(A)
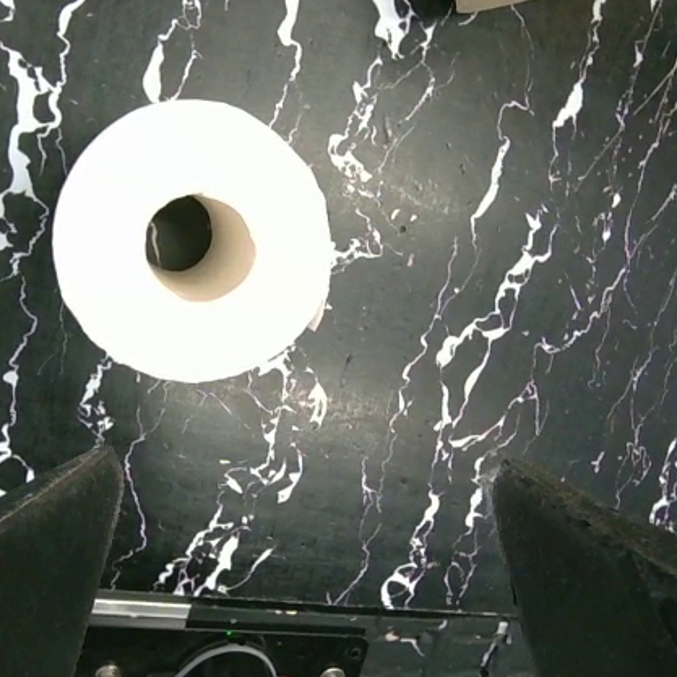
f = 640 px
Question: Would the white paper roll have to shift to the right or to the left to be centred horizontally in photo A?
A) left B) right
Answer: B

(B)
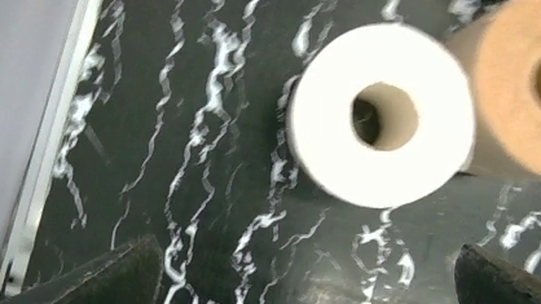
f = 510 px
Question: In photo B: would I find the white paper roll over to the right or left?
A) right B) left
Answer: A

